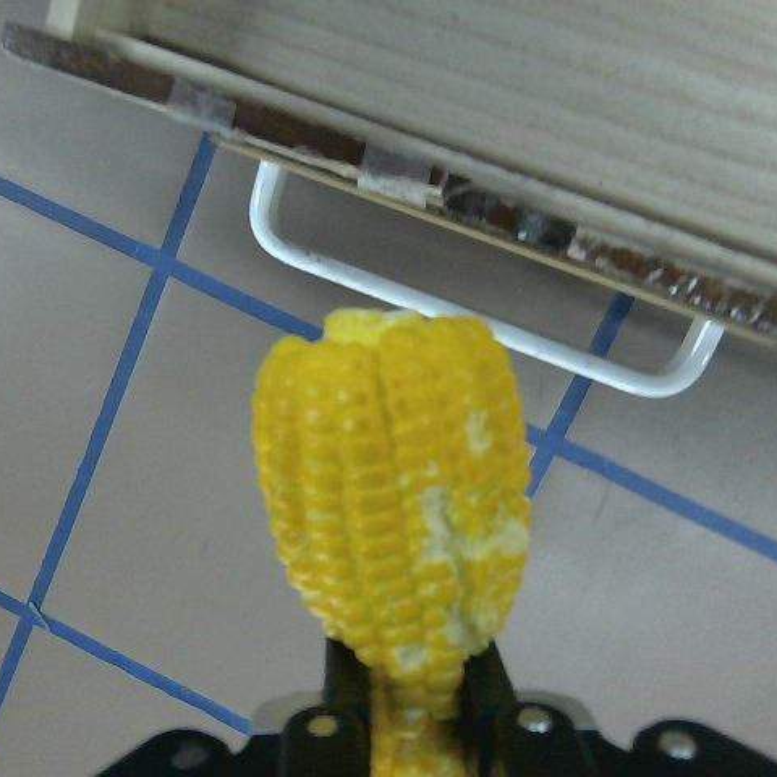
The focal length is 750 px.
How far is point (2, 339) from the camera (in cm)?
45.2
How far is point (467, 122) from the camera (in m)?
0.28
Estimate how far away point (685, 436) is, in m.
0.40
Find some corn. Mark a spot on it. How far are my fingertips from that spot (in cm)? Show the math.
Where the fingertips would meet: pixel (405, 660), depth ~ 16.0 cm
Corn: pixel (387, 421), depth ~ 12.5 cm
Ahead = object depth - fingertip depth = 12.5 - 16.0 = -3.5 cm
Right of the fingertips ~ -0.6 cm
Down from the fingertips ~ -5.2 cm
Distance = sqrt(ahead**2 + right**2 + down**2) = sqrt((-3.5)**2 + (-0.6)**2 + (-5.2)**2) = 6.3 cm
